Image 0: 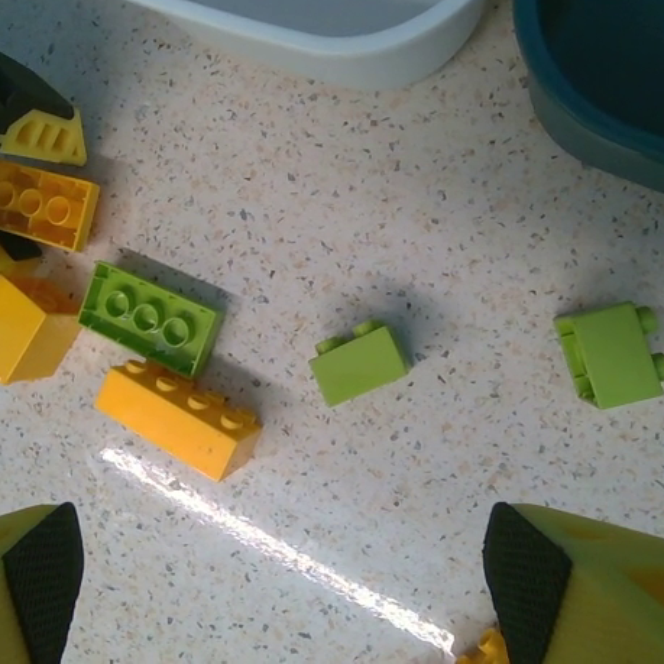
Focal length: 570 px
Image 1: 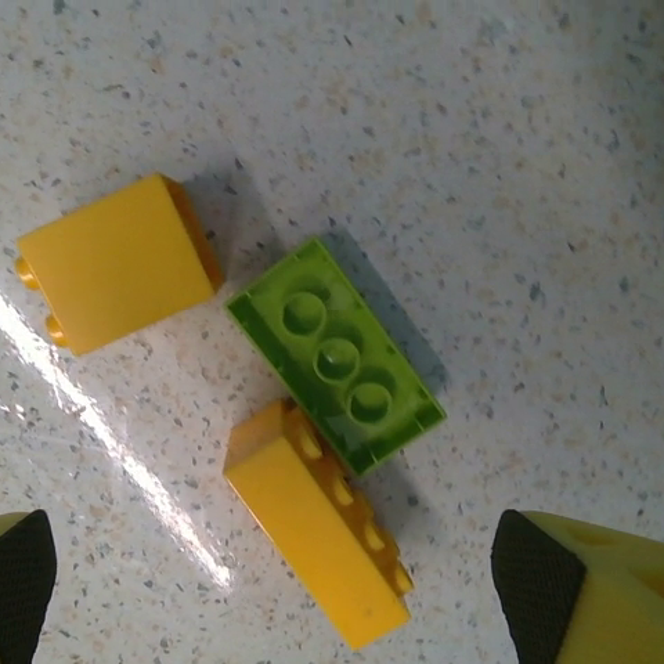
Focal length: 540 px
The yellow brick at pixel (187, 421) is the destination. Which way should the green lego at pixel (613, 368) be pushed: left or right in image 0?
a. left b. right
a
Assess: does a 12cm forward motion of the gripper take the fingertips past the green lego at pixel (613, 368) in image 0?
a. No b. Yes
b
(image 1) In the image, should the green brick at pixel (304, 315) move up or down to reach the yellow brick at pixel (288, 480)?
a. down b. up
a
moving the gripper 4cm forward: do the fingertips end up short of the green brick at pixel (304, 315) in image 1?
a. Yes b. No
a
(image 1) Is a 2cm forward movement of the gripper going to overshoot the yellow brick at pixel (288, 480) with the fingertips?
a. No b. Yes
a
